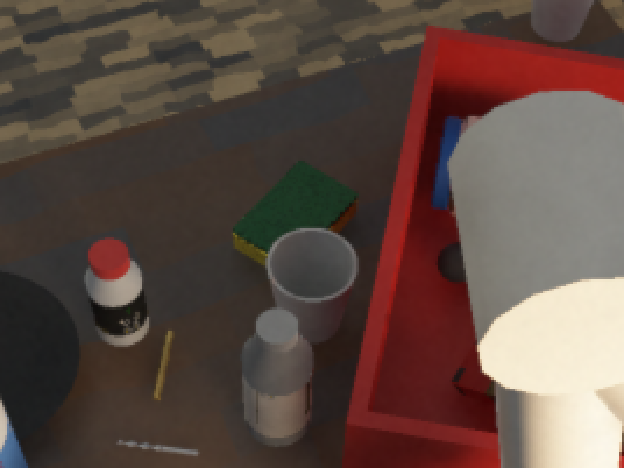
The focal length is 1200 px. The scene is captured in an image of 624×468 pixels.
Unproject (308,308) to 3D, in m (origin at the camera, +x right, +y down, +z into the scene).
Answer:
(-0.003, 0.058, 0.939)

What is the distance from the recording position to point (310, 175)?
107.2 cm

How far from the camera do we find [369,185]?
3.617ft

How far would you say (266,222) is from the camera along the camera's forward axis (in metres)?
1.039

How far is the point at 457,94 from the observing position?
1096mm

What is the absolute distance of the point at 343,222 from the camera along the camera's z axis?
106.4 centimetres

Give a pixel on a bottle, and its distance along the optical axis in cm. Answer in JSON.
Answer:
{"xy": [278, 380], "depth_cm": 86.2}

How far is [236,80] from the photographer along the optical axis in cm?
224.8

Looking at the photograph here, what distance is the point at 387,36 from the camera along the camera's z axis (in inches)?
91.75

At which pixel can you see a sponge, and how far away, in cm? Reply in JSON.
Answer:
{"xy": [294, 208], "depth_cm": 104.9}

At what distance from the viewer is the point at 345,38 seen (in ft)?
7.621
